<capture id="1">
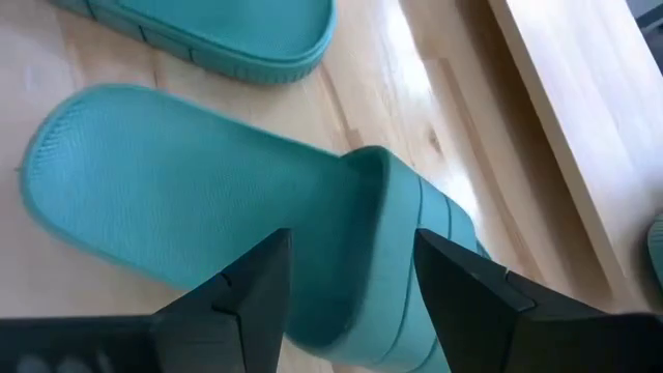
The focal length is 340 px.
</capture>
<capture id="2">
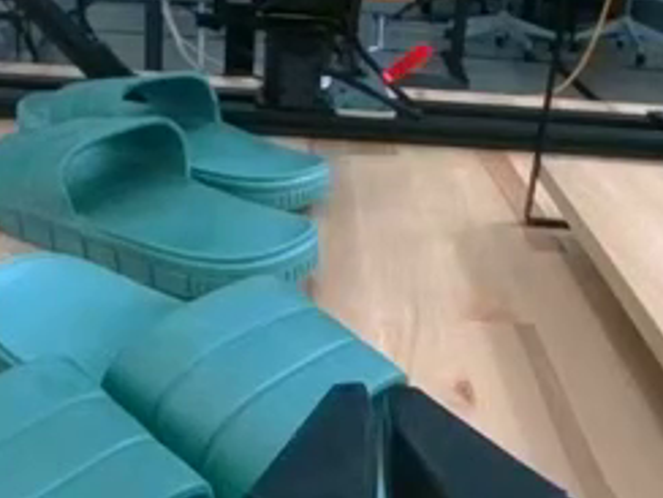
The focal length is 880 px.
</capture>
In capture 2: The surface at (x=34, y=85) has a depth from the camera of 76.2 cm.
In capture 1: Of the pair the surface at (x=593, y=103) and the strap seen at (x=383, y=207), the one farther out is the surface at (x=593, y=103).
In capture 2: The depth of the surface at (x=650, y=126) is 79.3 cm.
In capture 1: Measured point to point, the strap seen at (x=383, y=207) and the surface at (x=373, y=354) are 6.0 cm apart.
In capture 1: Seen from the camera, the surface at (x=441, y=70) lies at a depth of 27.7 cm.
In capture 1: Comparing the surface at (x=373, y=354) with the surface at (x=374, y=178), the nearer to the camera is the surface at (x=373, y=354).
